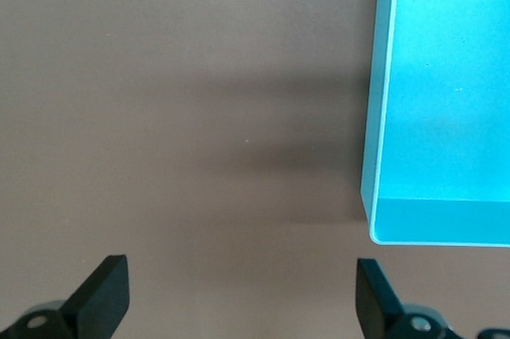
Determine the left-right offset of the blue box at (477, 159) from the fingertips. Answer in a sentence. The left/right displacement of the blue box relative to the tool tip is 28.6 cm to the right.
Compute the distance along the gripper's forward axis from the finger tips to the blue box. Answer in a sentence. Along where the gripper points, the separation between its tips and the blue box is 34.3 cm.
